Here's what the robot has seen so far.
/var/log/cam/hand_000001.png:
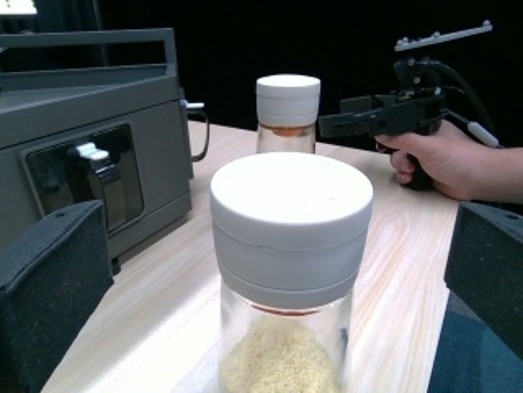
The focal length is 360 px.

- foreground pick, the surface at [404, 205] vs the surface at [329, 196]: the surface at [329, 196]
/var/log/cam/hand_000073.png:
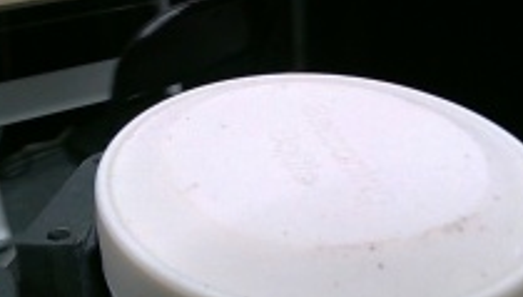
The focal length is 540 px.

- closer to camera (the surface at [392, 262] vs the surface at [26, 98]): the surface at [392, 262]
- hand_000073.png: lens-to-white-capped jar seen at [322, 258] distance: 2.2 inches
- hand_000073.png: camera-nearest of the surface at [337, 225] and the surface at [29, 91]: the surface at [337, 225]
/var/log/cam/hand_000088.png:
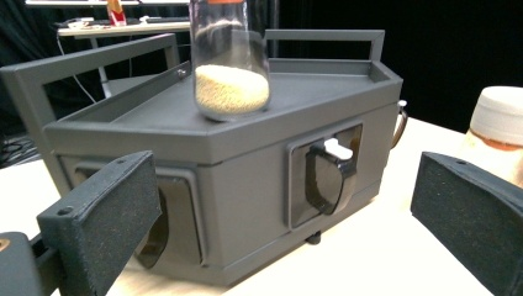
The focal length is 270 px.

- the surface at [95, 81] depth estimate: 70.0 inches
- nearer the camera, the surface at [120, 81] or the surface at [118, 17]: the surface at [118, 17]
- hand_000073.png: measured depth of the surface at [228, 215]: 2.5 inches
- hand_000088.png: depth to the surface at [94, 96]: 71.2 inches
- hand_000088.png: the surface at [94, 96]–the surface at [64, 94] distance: 6.6 inches
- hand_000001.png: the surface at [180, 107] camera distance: 13.1 inches
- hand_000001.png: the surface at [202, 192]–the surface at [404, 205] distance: 9.7 inches
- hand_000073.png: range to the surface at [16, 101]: 70.7 inches
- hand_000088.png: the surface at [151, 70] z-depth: 73.9 inches
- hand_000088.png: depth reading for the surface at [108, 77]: 68.5 inches
